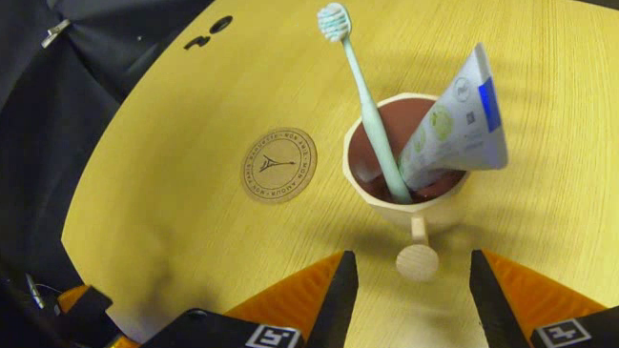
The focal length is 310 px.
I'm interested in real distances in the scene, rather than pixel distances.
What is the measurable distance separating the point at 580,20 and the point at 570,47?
64mm

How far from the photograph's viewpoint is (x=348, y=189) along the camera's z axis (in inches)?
10.51

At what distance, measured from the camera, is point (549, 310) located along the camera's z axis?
0.072 meters

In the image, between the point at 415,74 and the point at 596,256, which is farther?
the point at 415,74

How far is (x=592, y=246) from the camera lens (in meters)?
0.151

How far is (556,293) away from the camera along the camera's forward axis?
0.263 ft

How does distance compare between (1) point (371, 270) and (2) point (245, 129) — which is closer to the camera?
(1) point (371, 270)

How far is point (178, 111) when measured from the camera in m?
0.444

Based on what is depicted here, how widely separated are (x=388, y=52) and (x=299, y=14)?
203 mm

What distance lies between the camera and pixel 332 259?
14.7 centimetres

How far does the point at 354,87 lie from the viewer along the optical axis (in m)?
0.312

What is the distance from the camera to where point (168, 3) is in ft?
2.051

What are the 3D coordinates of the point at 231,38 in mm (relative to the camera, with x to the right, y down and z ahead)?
(-152, -252, 480)

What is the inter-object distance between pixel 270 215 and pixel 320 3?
370mm

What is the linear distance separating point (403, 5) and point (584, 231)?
37.4cm

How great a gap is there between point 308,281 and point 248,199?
0.194 meters

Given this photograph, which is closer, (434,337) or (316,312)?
(316,312)

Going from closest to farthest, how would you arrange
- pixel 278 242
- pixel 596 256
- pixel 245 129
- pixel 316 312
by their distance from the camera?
pixel 316 312, pixel 596 256, pixel 278 242, pixel 245 129

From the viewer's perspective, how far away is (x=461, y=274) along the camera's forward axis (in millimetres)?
196

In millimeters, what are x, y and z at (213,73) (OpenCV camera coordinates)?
(-161, -165, 448)

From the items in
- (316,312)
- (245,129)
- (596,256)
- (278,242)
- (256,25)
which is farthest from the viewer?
(256,25)

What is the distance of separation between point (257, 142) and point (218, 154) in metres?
0.057

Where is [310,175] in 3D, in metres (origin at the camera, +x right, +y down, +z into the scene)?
(0.001, 0.002, 0.290)
